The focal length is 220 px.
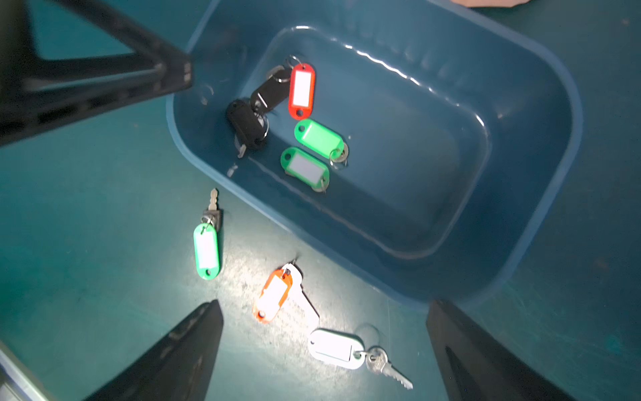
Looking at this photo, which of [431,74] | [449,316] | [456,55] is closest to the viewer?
[449,316]

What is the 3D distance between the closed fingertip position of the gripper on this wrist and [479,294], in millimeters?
95

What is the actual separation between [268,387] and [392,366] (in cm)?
11.0

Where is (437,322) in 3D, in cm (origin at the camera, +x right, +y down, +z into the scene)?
(5.0, 5.1, 9.5)

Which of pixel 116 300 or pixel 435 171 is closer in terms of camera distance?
pixel 435 171

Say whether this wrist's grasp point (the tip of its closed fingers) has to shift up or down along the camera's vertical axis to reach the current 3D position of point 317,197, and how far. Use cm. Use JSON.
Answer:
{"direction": "up", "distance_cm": 4.8}

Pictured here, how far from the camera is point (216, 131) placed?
0.195 metres

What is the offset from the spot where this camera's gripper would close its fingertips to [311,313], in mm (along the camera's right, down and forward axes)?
(-11, 48, 106)

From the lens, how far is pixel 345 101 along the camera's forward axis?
8.21 inches

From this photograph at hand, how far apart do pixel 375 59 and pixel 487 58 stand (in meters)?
0.086

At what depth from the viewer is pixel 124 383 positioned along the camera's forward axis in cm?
5.8

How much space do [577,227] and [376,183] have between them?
0.534 feet

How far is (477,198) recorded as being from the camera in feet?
0.607

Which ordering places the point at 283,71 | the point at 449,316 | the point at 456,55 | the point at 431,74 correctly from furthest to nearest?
1. the point at 283,71
2. the point at 431,74
3. the point at 456,55
4. the point at 449,316

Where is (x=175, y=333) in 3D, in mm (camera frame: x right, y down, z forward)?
(-47, 43, 74)

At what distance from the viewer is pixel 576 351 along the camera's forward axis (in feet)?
0.580

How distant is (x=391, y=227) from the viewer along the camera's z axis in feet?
0.647

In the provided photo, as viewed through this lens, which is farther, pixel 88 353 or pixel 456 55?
pixel 88 353

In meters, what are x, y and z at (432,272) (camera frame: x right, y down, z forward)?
(0.089, 0.056, 0.175)

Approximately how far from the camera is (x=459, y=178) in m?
0.193

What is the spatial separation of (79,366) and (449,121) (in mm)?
412

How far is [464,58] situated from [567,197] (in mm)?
138

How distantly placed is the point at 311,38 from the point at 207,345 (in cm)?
23.3

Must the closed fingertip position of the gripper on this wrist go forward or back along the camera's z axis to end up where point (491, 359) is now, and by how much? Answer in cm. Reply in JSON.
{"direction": "back", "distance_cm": 2.7}

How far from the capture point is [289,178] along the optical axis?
0.209 metres

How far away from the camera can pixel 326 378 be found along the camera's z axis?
0.196m

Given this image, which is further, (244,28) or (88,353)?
(88,353)
